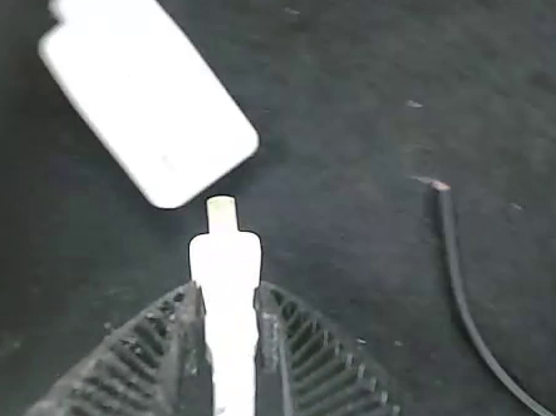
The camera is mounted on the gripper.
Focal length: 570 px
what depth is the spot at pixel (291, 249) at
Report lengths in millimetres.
159mm.
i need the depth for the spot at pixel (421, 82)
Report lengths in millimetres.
156mm.
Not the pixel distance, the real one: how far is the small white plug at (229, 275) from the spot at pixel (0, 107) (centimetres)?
8.0cm.
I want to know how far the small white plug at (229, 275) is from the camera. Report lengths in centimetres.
12.5cm.
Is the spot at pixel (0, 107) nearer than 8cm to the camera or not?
No.
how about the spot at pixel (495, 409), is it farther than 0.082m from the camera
Yes.
